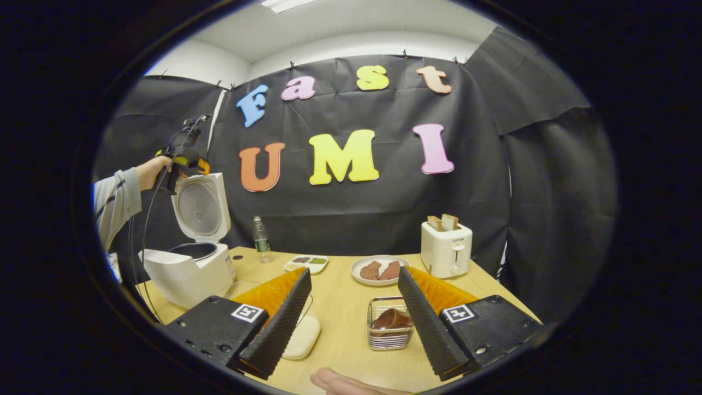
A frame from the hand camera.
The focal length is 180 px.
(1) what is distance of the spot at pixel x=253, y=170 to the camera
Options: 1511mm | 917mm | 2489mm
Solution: 917mm
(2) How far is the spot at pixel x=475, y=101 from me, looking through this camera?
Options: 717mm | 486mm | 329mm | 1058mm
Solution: 717mm
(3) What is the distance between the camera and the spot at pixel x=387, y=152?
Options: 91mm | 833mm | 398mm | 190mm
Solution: 833mm
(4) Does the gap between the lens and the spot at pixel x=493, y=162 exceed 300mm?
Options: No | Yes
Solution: Yes
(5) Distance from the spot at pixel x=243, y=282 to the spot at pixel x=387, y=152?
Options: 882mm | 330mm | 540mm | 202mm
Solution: 882mm
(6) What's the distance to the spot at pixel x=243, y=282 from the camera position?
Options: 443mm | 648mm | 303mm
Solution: 443mm
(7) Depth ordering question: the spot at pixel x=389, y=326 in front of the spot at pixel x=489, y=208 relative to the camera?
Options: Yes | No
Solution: Yes
